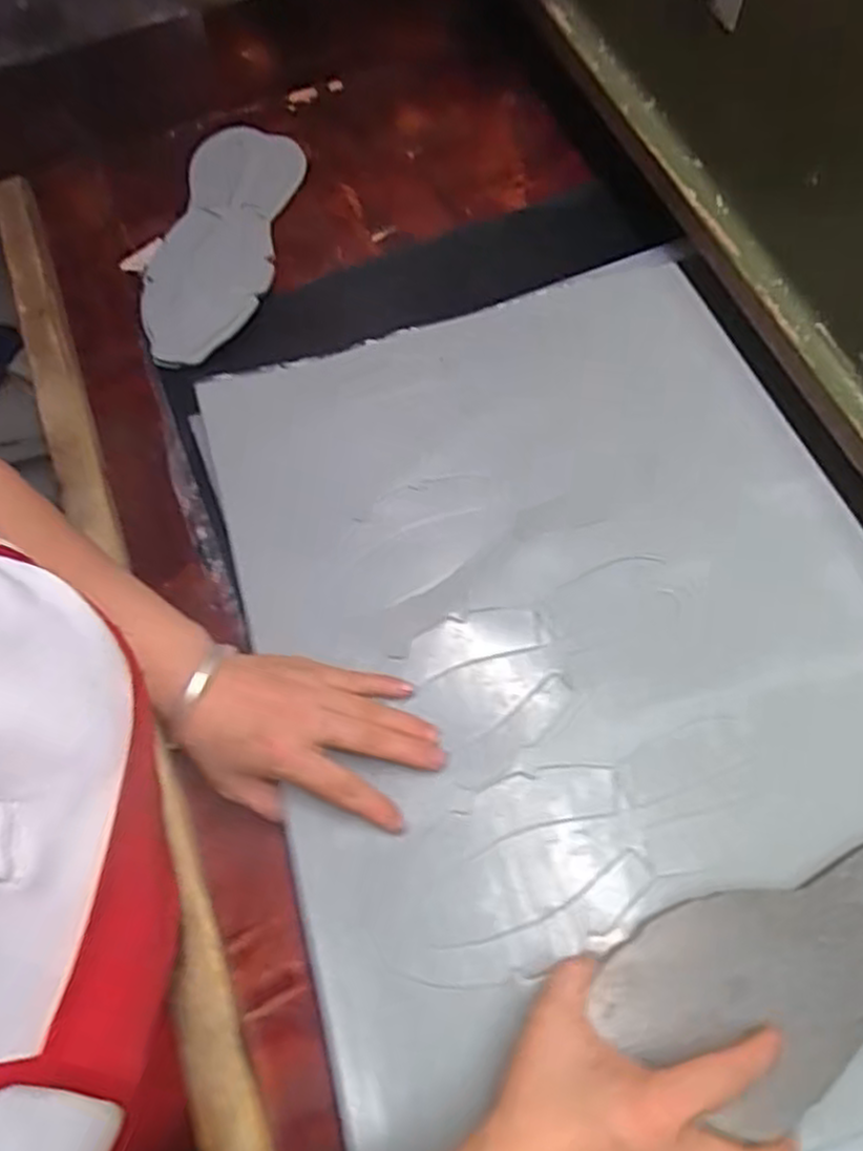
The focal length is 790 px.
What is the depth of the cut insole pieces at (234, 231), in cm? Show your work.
Edge pixels: (270, 133), (167, 367)
Real size ≈ 22.0 cm
Size in the image = sqrt((270 - 167)^2 + (367 - 133)^2) = 256 px
Distance from the camera = focal length * real size / size in the image = 790 * 22.0 / 256 = 67.9 cm
